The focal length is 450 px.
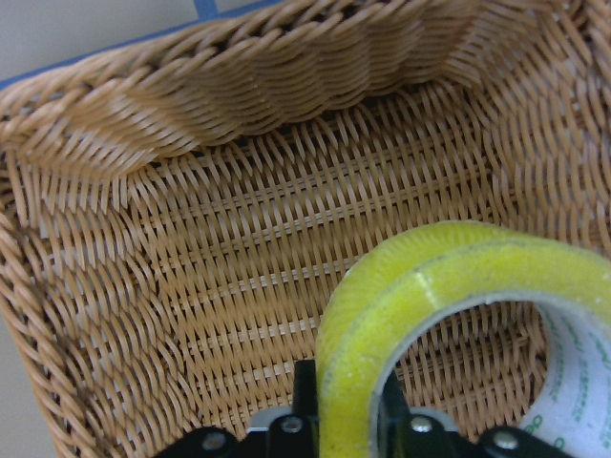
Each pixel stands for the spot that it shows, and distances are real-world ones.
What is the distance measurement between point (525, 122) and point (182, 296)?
7.62 inches

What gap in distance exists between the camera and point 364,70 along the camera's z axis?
196 mm

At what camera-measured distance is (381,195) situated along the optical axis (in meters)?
0.231

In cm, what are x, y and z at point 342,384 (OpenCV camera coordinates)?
(0.8, 4.5, 12.7)

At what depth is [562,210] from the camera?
20.9 centimetres

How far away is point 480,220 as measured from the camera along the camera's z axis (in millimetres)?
235

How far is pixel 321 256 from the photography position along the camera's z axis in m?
0.236

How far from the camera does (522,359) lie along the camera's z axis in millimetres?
243

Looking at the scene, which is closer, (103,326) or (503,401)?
(103,326)

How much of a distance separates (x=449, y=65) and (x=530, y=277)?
0.129 m

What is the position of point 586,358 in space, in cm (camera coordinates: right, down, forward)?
(9.9, 4.8, 16.2)

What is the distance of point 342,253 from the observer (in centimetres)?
23.6

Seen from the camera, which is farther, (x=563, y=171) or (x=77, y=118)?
(x=563, y=171)

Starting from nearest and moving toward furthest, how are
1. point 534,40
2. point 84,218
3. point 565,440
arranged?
point 565,440, point 534,40, point 84,218

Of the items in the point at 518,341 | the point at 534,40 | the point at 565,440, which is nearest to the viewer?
the point at 565,440

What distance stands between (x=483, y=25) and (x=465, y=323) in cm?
14.9

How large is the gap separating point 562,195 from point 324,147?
115 millimetres

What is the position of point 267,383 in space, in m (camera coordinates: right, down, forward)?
(-0.025, 0.087, 0.249)

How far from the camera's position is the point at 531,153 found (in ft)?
0.705

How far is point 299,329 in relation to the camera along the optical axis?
0.795 ft

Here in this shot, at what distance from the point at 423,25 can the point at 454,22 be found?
0.015m

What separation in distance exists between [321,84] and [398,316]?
4.56 inches

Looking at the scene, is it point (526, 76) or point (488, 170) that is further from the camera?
point (488, 170)
